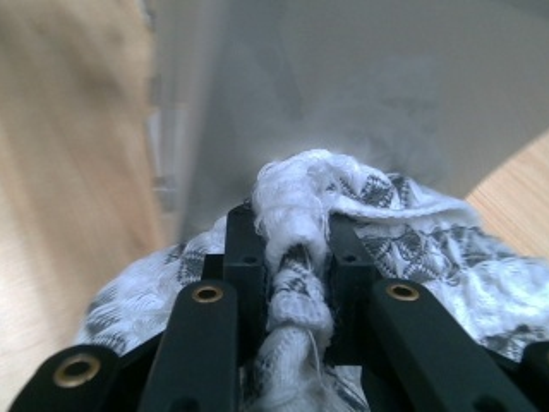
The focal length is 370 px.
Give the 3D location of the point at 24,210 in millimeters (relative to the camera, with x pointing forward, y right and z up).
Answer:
(134, -94, -2)

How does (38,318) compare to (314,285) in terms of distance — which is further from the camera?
(38,318)

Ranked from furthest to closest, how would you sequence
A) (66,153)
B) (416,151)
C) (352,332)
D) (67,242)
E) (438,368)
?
(66,153), (67,242), (416,151), (352,332), (438,368)

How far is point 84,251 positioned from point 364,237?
0.325 feet

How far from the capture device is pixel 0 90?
16.2 centimetres

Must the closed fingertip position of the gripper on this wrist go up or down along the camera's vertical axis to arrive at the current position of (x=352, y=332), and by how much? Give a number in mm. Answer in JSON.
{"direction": "down", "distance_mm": 19}

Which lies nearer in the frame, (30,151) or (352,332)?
(352,332)

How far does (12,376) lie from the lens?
0.105m

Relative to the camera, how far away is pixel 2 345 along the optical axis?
10.9cm

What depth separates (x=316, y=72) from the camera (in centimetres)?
10.1

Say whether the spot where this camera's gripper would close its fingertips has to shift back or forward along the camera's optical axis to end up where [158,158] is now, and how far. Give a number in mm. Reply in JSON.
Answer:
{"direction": "forward", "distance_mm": 53}

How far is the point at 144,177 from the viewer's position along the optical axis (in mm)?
158

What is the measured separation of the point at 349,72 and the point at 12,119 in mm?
145

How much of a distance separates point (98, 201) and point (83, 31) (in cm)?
11.6

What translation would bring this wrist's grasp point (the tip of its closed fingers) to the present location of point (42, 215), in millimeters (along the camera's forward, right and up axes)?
(22, -89, 3)

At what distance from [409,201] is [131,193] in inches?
4.24

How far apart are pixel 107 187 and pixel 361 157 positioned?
0.103m

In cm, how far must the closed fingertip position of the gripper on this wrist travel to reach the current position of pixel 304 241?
3.3

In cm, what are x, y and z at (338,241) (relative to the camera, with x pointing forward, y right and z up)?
(8.4, 1.4, -0.8)

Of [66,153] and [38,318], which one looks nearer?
[38,318]

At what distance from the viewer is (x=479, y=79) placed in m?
0.086

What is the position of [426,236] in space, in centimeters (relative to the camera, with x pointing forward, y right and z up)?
(10.0, 3.9, -0.8)

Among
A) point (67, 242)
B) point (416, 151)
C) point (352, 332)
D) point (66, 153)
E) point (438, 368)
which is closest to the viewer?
point (438, 368)

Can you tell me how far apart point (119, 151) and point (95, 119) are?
0.023 metres

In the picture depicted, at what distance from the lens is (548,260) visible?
20.0 cm

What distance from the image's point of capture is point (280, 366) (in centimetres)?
6.7

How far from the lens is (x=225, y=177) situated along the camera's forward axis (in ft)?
0.328
